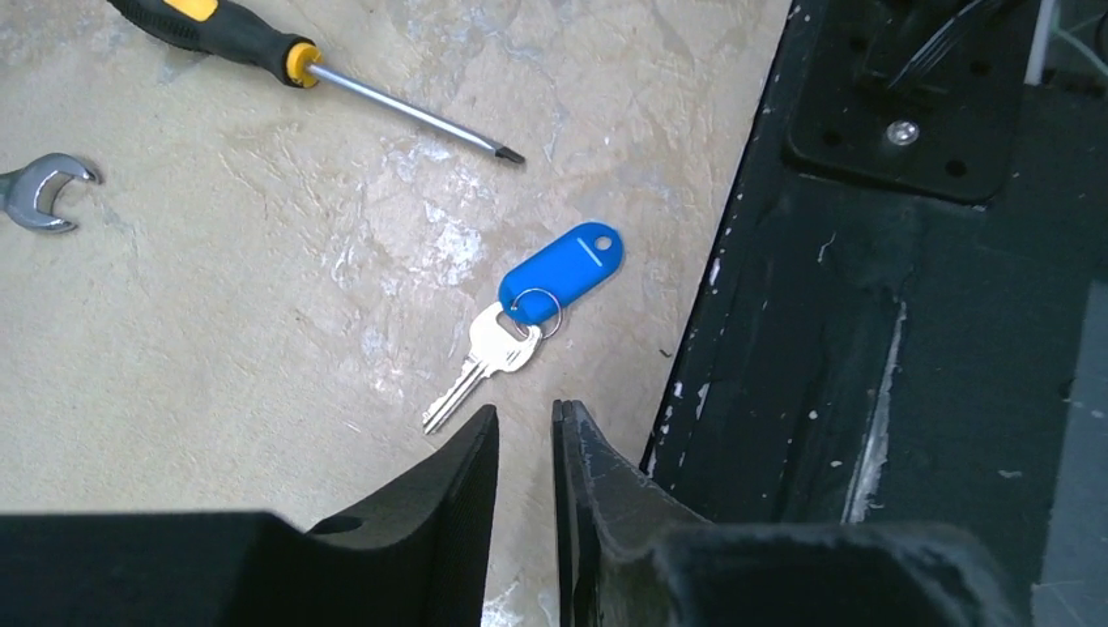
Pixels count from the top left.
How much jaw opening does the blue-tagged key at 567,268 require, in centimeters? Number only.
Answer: 2.1
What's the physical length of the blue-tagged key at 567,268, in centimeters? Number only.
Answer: 4.9
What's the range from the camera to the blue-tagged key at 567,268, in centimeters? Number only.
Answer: 19.8
